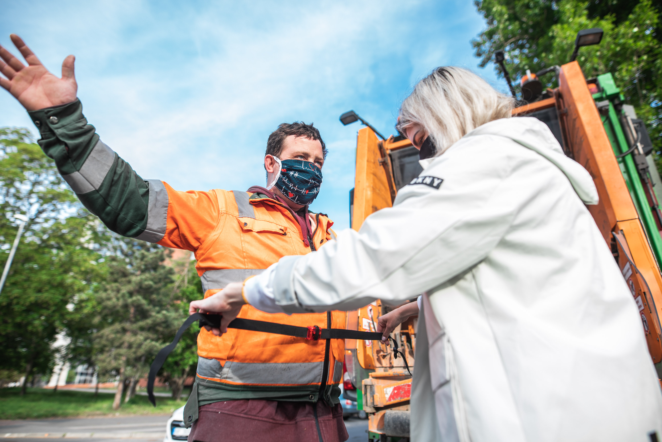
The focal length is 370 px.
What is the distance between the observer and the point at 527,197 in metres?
0.95

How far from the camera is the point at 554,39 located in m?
9.55

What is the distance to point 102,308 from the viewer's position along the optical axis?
1955 cm

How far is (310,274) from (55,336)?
26832 mm

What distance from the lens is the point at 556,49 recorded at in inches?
331

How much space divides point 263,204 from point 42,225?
22020mm

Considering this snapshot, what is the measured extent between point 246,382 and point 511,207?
45.2 inches

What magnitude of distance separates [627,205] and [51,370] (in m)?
29.4

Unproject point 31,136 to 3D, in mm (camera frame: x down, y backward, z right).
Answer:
(-4264, -18672, -15082)

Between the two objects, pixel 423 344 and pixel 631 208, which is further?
pixel 631 208

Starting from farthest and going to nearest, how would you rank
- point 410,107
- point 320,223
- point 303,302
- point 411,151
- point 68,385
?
point 68,385 → point 411,151 → point 320,223 → point 410,107 → point 303,302

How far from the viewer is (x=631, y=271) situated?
236cm

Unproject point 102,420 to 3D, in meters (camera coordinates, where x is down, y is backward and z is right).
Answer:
(7.24, -13.46, -8.32)

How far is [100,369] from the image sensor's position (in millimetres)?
18094

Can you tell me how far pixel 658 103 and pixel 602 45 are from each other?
1.86 meters

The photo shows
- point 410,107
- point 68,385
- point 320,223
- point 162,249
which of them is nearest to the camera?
point 410,107

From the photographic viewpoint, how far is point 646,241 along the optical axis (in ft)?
7.77

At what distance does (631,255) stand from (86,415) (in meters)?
18.8

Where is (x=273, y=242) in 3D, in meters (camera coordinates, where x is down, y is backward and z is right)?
(0.10, -1.68, -0.26)

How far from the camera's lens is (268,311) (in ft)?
3.57

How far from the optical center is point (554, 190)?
99 centimetres

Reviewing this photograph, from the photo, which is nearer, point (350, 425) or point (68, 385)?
point (350, 425)

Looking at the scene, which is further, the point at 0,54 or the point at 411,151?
the point at 411,151
